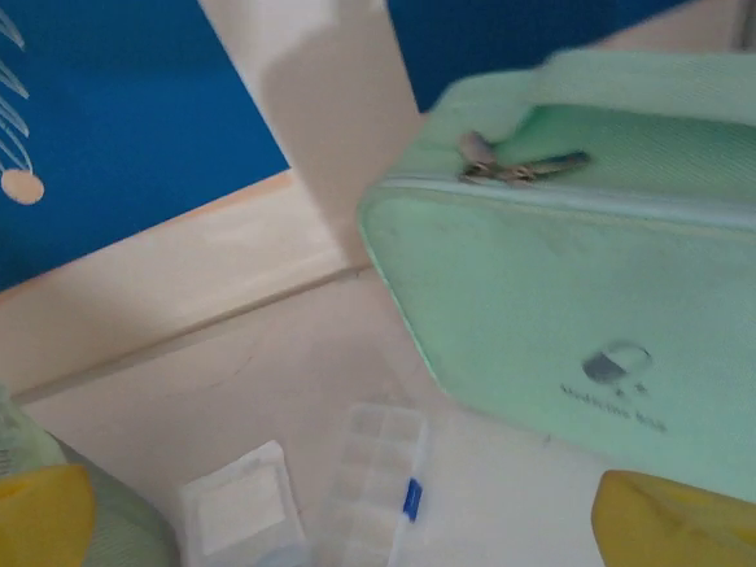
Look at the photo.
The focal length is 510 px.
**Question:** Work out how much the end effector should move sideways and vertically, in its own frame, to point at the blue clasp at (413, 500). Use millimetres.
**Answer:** 48 mm to the right, then 200 mm down

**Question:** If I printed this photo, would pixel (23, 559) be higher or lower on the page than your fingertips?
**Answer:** lower

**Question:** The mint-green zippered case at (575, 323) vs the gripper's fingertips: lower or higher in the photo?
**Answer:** higher

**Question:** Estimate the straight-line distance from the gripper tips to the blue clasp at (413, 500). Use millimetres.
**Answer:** 276 mm

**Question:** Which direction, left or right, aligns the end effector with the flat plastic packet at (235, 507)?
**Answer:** left

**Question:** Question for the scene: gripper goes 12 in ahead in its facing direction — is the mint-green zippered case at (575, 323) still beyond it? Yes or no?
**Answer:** no

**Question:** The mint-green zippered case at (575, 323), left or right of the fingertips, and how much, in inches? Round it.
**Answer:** 4 in to the right

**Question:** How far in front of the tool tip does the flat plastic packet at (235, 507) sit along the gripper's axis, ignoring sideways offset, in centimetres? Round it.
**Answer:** 22 cm

